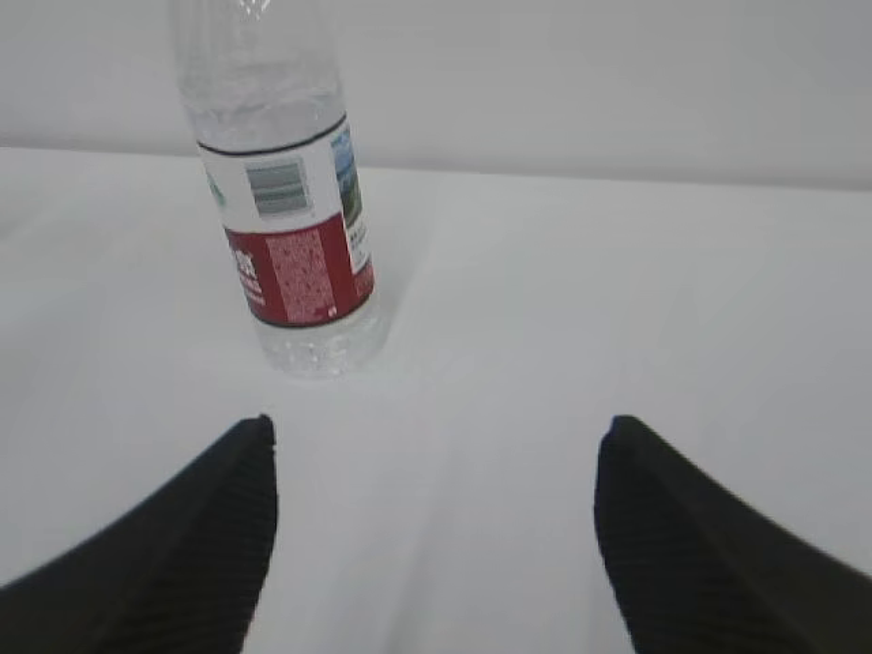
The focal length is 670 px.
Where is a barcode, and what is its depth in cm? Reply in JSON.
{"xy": [277, 183], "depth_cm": 26.4}
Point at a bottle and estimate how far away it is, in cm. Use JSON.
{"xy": [255, 61], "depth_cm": 24.7}
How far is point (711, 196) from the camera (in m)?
0.435
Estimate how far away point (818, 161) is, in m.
0.444
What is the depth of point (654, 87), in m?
0.443
